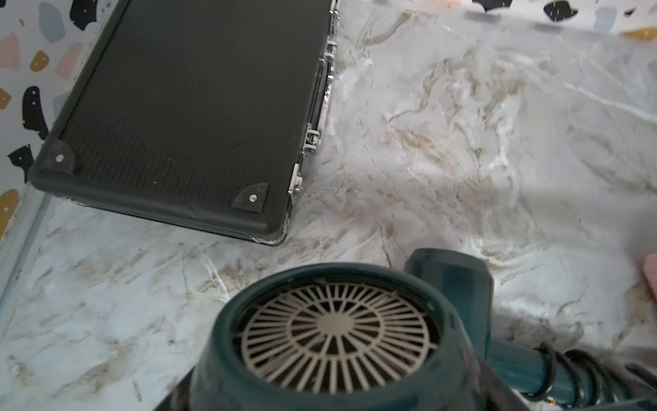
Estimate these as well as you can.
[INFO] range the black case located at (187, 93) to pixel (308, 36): 12.6 cm
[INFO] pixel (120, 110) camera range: 24.6 cm
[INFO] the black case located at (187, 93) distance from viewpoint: 25.3 cm
